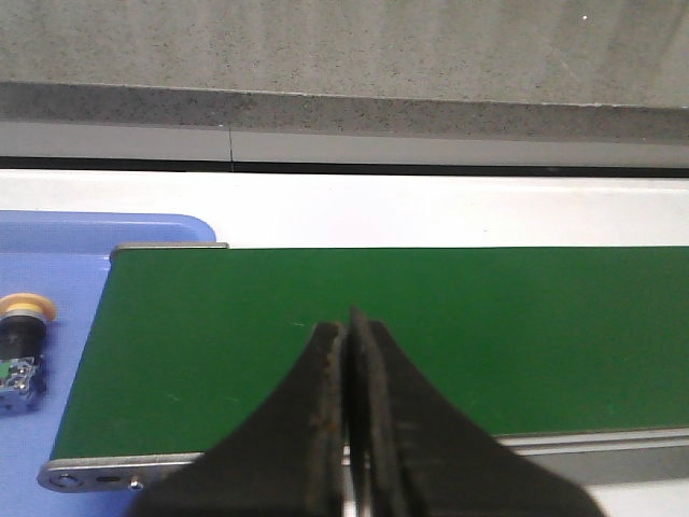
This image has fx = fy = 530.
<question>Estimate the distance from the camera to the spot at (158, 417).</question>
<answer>Roughly 283 millimeters</answer>
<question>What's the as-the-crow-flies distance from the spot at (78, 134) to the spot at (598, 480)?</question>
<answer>Roughly 527 millimeters</answer>
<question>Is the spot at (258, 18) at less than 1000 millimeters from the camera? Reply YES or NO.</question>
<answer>YES</answer>
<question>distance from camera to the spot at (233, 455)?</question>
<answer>Roughly 66 millimeters</answer>
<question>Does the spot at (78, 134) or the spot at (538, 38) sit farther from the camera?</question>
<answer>The spot at (538, 38)</answer>
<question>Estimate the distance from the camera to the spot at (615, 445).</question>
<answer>Roughly 293 millimeters</answer>
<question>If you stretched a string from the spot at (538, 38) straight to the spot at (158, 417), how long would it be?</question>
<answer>Roughly 590 millimeters</answer>
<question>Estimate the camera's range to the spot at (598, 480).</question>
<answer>Roughly 323 millimeters</answer>
